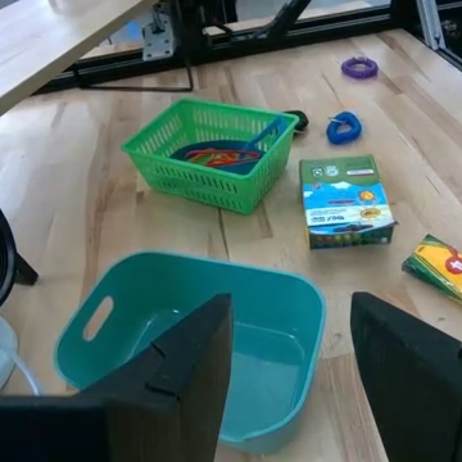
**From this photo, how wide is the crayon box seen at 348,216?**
I'd put it at 7.2 cm.

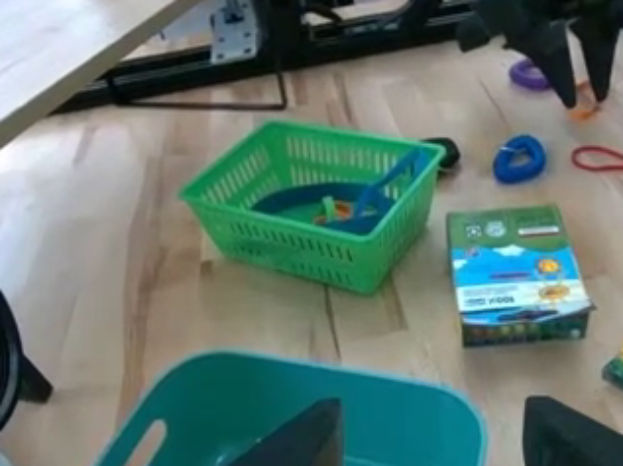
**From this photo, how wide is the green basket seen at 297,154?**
I'd put it at 15.7 cm.

